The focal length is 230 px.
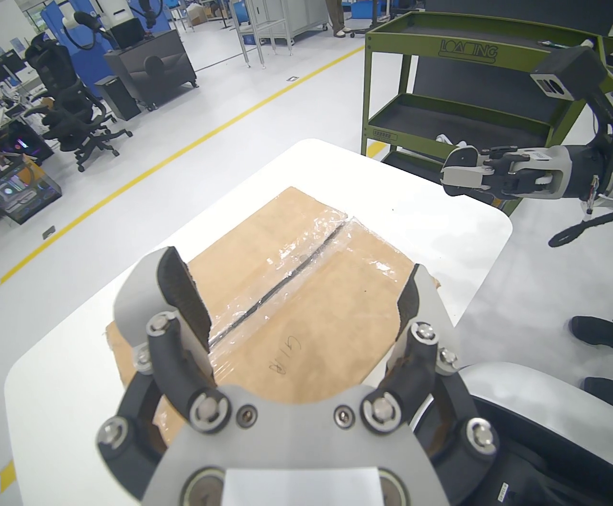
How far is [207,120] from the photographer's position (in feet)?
7.856

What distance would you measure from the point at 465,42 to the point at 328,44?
368.4cm

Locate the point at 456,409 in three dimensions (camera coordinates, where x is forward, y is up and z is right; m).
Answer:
(0.073, -0.052, 0.053)

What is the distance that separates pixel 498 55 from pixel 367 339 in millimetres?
843

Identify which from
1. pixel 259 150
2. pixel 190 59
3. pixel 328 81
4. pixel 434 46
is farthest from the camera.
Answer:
pixel 190 59

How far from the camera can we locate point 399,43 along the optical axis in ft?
2.240

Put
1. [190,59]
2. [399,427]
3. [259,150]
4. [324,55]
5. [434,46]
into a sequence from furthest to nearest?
[190,59]
[324,55]
[259,150]
[434,46]
[399,427]

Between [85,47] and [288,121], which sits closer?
[288,121]

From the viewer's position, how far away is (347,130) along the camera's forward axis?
6.132 feet

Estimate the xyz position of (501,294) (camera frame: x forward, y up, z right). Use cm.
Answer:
(94.9, -16.8, 88.2)

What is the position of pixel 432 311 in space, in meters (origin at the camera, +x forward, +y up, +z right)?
(0.096, -0.024, 0.058)

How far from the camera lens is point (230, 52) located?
382.4 cm

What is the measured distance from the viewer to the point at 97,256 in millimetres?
1476

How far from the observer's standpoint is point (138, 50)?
2.450m

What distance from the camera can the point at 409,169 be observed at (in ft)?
4.127

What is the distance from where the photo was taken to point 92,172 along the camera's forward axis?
2168 millimetres

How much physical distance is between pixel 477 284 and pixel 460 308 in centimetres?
5.8

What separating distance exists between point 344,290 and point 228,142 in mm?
2199

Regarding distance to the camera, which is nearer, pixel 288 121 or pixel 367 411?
pixel 367 411

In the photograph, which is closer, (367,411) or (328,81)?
(367,411)

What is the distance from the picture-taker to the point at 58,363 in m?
0.427

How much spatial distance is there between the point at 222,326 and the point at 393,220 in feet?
1.343

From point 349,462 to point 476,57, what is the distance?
0.936m
